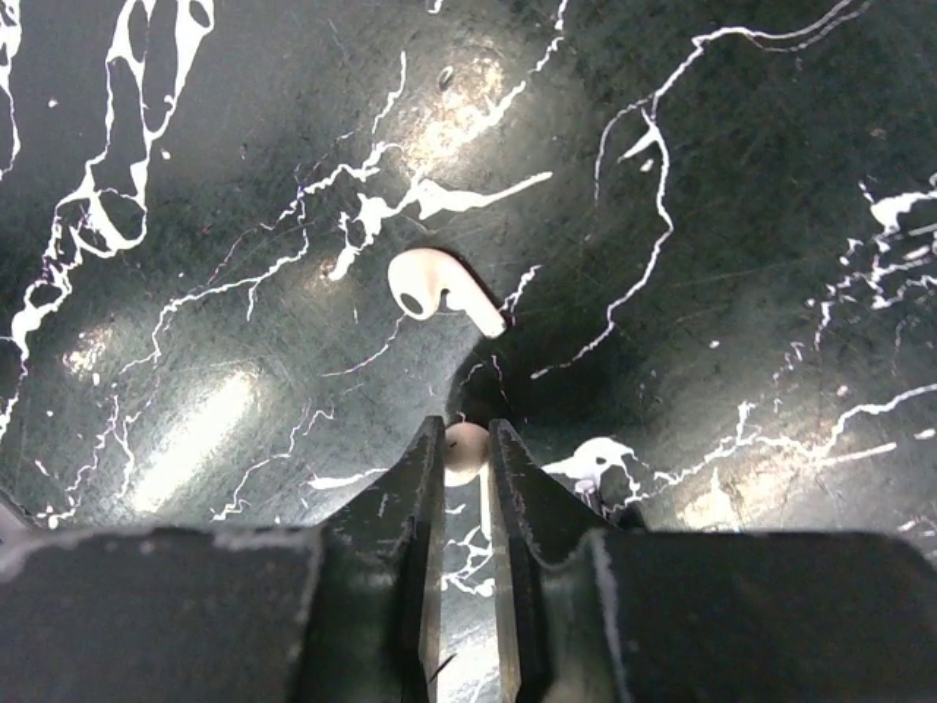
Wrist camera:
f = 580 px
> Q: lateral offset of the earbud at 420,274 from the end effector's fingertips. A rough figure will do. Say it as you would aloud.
Eleven millimetres left
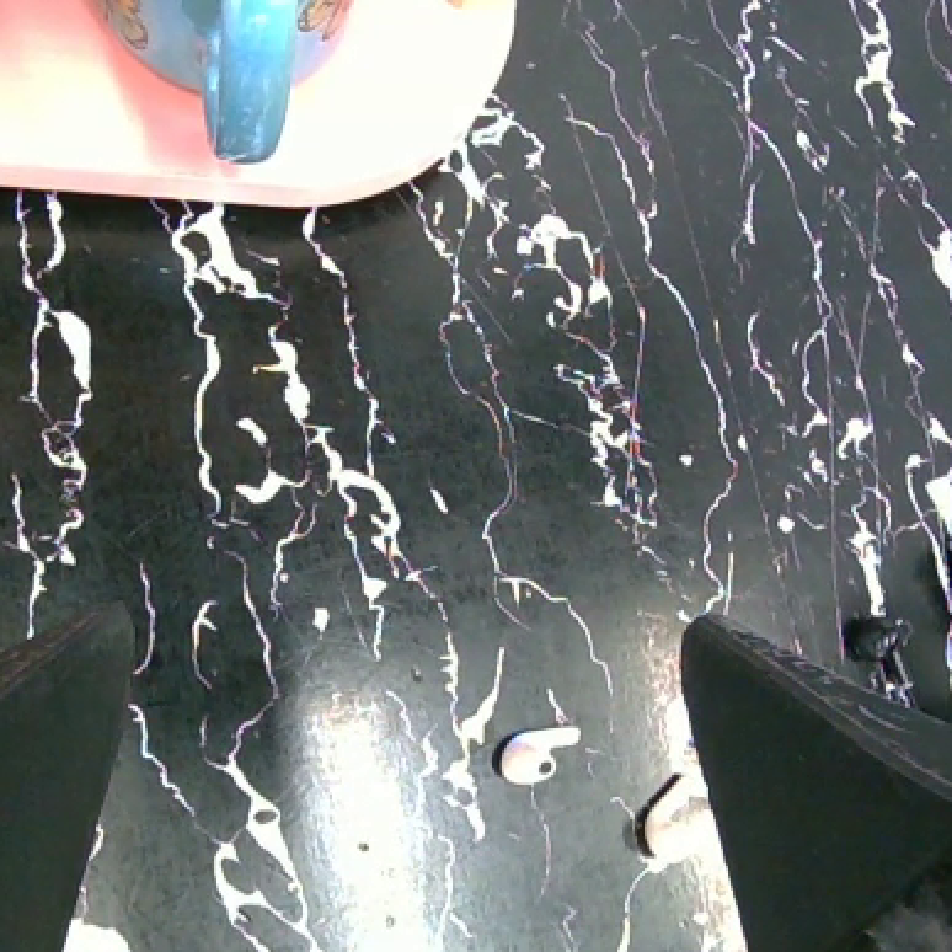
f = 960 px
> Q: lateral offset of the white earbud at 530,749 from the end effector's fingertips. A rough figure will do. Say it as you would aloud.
Forty millimetres right
